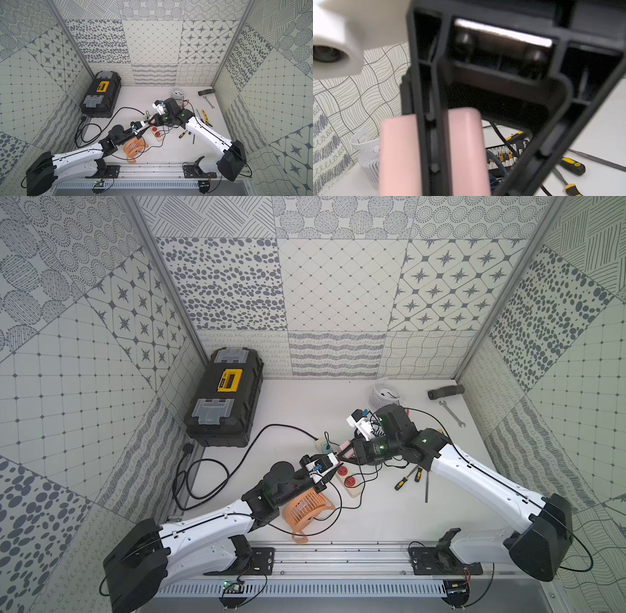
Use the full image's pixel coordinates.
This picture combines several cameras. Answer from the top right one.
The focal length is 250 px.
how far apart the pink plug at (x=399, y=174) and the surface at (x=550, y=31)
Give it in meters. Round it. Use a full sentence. The distance of the pink plug at (x=399, y=174) from the surface at (x=550, y=31) is about 0.07 m.
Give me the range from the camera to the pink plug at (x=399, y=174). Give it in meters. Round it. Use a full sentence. The range from the camera to the pink plug at (x=399, y=174) is 0.09 m.
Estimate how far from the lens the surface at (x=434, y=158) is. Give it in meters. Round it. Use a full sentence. From the look of it, the surface at (x=434, y=158) is 0.09 m from the camera.
